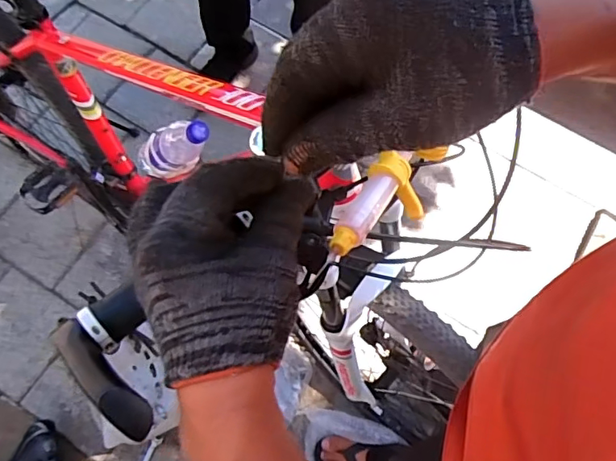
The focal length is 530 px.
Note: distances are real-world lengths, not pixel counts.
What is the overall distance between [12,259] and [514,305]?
1.378m

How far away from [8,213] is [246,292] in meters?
1.355

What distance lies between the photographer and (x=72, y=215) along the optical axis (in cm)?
139.2

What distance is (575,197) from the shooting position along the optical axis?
1.488 meters

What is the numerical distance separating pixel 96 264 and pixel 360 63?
1.272 m

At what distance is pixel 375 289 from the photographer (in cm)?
71.3

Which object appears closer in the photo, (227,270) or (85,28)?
(227,270)

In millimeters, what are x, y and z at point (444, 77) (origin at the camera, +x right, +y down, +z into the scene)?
(61, -68, 235)

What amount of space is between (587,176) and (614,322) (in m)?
1.337

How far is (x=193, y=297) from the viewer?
0.269m

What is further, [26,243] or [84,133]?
[26,243]

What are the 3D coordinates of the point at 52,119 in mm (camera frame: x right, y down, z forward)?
(-577, -250, 1188)

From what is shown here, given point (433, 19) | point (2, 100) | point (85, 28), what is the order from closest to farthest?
point (433, 19), point (2, 100), point (85, 28)

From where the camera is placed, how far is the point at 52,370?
1.270 m

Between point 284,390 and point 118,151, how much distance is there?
0.616m

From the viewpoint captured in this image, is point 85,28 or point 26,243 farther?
point 85,28

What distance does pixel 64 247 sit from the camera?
138.1cm

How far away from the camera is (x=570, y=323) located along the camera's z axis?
337 millimetres

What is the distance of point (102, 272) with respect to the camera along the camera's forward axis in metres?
1.354

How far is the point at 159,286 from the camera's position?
0.884ft

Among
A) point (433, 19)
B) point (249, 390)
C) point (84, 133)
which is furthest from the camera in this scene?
point (84, 133)

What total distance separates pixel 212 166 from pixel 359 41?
0.107 meters

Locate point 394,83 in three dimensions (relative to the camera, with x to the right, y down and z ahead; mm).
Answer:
(40, -68, 243)
